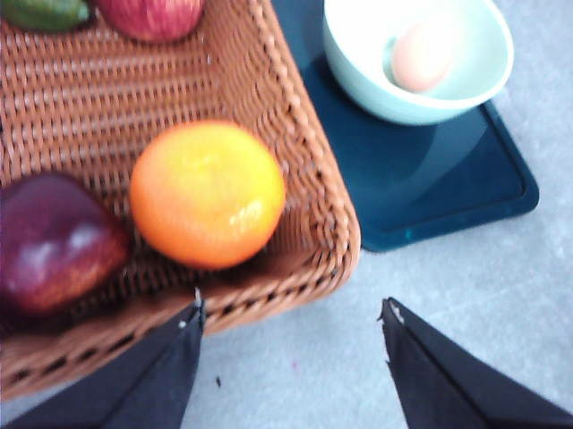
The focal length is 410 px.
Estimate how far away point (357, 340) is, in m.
0.248
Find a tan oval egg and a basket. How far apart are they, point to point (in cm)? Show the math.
Tan oval egg: at (423, 55), depth ≈ 31.9 cm
Basket: at (88, 93), depth ≈ 25.5 cm
Difference across the image ≈ 23.3 cm
Depth difference = 31.9 - 25.5 = 6.4 cm
Distance = √(difference across the image² + depth difference²) = √(23.3² + 6.4²) = 24.2 cm
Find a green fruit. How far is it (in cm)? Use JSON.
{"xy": [45, 15], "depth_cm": 23.7}
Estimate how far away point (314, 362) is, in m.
0.238
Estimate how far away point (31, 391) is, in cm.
14.8
